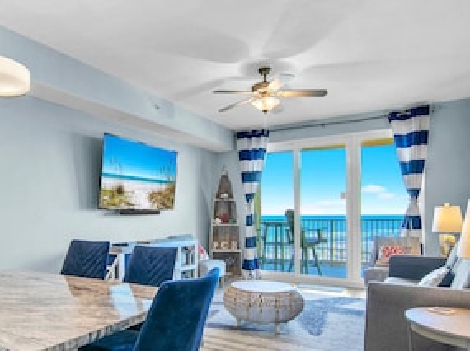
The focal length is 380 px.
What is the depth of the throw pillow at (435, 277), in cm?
294.8
